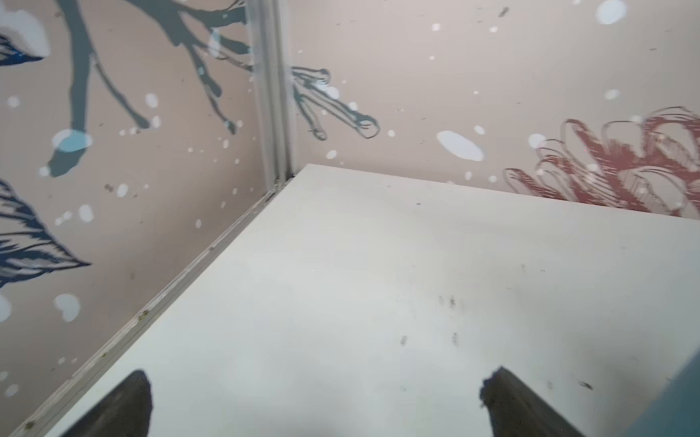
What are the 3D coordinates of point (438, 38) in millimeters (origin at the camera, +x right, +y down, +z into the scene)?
(109, -213, 428)

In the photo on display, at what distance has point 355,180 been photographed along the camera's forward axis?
1.643ft

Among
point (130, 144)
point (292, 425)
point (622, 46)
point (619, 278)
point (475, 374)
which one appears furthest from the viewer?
point (622, 46)

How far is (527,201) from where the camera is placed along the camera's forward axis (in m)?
0.46

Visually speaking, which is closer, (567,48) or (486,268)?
(486,268)

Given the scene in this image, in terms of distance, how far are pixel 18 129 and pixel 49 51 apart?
6.0 cm

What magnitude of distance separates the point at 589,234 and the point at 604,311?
0.380 ft

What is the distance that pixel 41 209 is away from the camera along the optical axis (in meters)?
0.24

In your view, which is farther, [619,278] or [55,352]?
[619,278]

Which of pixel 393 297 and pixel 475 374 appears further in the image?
pixel 393 297

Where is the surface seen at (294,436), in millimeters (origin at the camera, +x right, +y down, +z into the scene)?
(-36, 126, 222)

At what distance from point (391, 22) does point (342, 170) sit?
7.96 inches

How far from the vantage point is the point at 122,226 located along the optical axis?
315 mm

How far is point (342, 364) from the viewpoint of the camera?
0.861 feet

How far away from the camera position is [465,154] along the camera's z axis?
1.593 ft

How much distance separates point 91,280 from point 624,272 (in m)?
0.49

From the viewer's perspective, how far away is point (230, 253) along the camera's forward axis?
1.184ft

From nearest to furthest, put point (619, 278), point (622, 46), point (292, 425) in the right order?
1. point (292, 425)
2. point (619, 278)
3. point (622, 46)

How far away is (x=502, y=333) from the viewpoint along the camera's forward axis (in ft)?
0.95

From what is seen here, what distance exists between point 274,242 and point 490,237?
0.24 meters

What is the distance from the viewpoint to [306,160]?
1.839ft

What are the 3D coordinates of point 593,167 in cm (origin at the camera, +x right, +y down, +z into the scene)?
(29.7, -6.1, 44.9)

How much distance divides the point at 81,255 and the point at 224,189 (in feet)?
0.65
